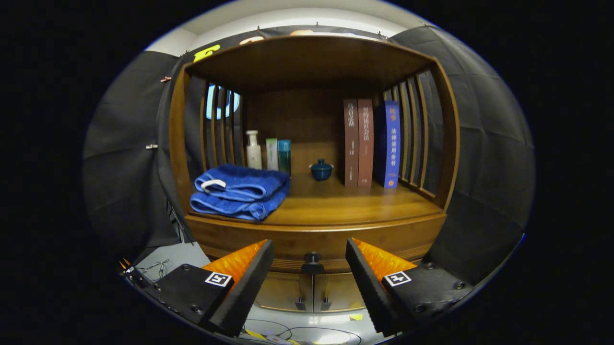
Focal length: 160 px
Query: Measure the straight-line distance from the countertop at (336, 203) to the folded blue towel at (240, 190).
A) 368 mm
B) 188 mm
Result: B
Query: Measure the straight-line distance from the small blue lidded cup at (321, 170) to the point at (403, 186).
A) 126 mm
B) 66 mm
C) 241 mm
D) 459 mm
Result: C
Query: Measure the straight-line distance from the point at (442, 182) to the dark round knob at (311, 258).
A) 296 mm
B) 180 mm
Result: A
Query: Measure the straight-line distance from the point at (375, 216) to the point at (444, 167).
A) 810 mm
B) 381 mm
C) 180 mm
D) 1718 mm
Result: C
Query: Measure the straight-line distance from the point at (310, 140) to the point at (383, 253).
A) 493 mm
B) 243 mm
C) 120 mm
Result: A
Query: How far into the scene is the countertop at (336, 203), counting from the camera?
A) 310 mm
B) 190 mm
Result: A
